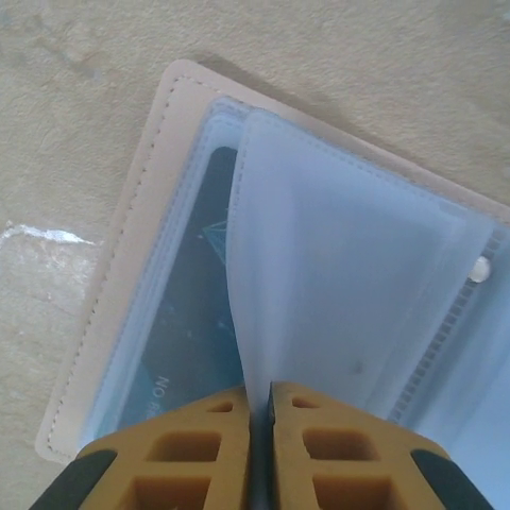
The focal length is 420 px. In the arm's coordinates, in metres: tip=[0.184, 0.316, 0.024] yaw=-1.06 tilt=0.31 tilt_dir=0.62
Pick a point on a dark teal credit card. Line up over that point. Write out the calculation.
Dark teal credit card: pixel (202, 296)
Going straight down, the gripper lands at: (264, 403)
Error right in the picture ~ -0.016 m
Error up in the picture ~ 0.021 m
Picture right, in the arm's axes = (cos(yaw), sin(yaw)) = (cos(-1.06), sin(-1.06)) = (0.489, -0.872)
Picture up, in the arm's axes = (-sin(yaw), cos(yaw)) = (0.872, 0.489)
Move = error right * picture right + error up * picture up = -0.016 * (0.489, -0.872) + 0.021 * (0.872, 0.489) = (0.010, 0.024) m
Target = tip + move = (0.184, 0.316) + (0.010, 0.024) = (0.194, 0.340) m
Length of the move = sqrt(0.010**2 + 0.024**2) = 0.026 m
Lined up before the move (within 0.02 m)? 0.026 >= 0.02, so no
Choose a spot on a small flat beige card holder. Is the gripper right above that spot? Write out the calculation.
Small flat beige card holder: pixel (125, 266)
Going straight down, the gripper lands at: (264, 403)
Error right in the picture ~ -0.035 m
Error up in the picture ~ 0.028 m
Picture right, in the arm's axes = (cos(yaw), sin(yaw)) = (cos(-1.06), sin(-1.06)) = (0.489, -0.872)
Picture up, in the arm's axes = (-sin(yaw), cos(yaw)) = (0.872, 0.489)
Move = error right * picture right + error up * picture up = -0.035 * (0.489, -0.872) + 0.028 * (0.872, 0.489) = (0.007, 0.044) m
Target = tip + move = (0.184, 0.316) + (0.007, 0.044) = (0.191, 0.360) m
Length of the move = sqrt(0.007**2 + 0.044**2) = 0.045 m
Lined up (within 0.02 m)? 0.045 >= 0.02, so no
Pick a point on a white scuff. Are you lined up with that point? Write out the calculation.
White scuff: pixel (55, 236)
Going straight down, the gripper lands at: (264, 403)
Error right in the picture ~ -0.053 m
Error up in the picture ~ 0.035 m
Picture right, in the arm's axes = (cos(yaw), sin(yaw)) = (cos(-1.06), sin(-1.06)) = (0.489, -0.872)
Picture up, in the arm's axes = (-sin(yaw), cos(yaw)) = (0.872, 0.489)
Move = error right * picture right + error up * picture up = -0.053 * (0.489, -0.872) + 0.035 * (0.872, 0.489) = (0.005, 0.063) m
Target = tip + move = (0.184, 0.316) + (0.005, 0.063) = (0.189, 0.379) m
Length of the move = sqrt(0.005**2 + 0.063**2) = 0.063 m
Lined up (within 0.02 m)? 0.063 >= 0.02, so no
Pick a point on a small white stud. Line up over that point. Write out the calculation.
Small white stud: pixel (478, 269)
Going straight down, the gripper lands at: (264, 403)
Error right in the picture ~ 0.048 m
Error up in the picture ~ 0.029 m
Picture right, in the arm's axes = (cos(yaw), sin(yaw)) = (cos(-1.06), sin(-1.06)) = (0.489, -0.872)
Picture up, in the arm's axes = (-sin(yaw), cos(yaw)) = (0.872, 0.489)
Move = error right * picture right + error up * picture up = 0.048 * (0.489, -0.872) + 0.029 * (0.872, 0.489) = (0.049, -0.028) m
Target = tip + move = (0.184, 0.316) + (0.049, -0.028) = (0.233, 0.288) m
Length of the move = sqrt(0.049**2 + (-0.028)**2) = 0.056 m
Lined up before the move (within 0.02 m)? 0.056 >= 0.02, so no
